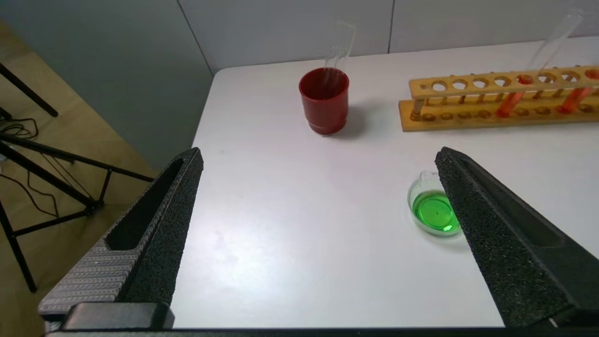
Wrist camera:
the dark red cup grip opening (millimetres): 73
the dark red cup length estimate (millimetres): 113
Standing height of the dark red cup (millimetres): 92
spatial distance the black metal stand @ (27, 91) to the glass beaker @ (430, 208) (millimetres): 2535
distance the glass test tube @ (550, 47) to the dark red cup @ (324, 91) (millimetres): 443
